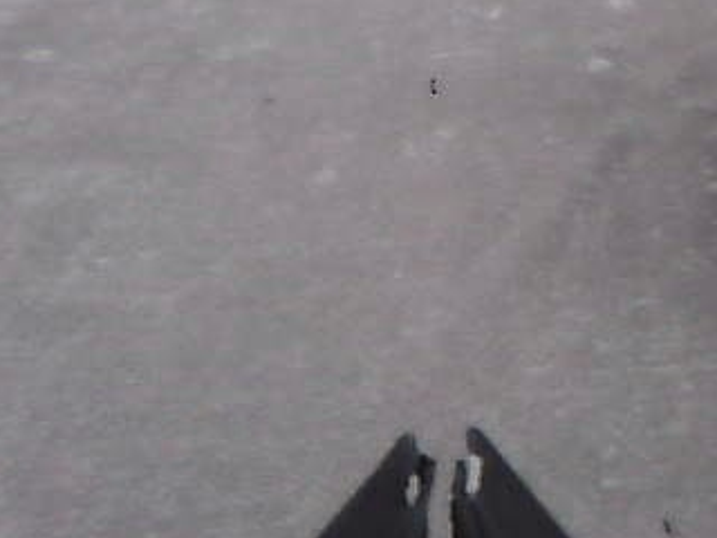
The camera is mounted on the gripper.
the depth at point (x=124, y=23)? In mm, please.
about 573 mm
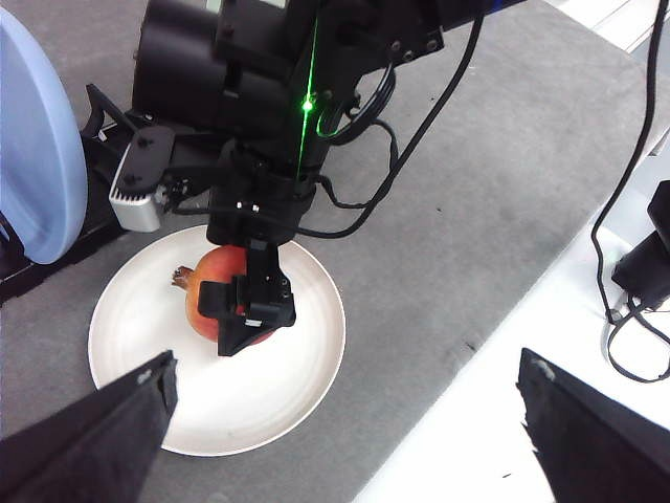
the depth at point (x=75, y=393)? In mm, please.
about 372 mm
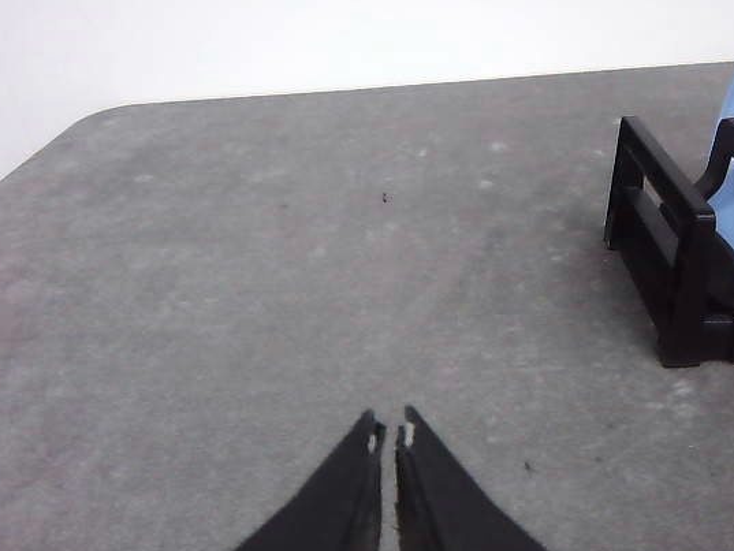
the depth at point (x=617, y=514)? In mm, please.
about 227 mm
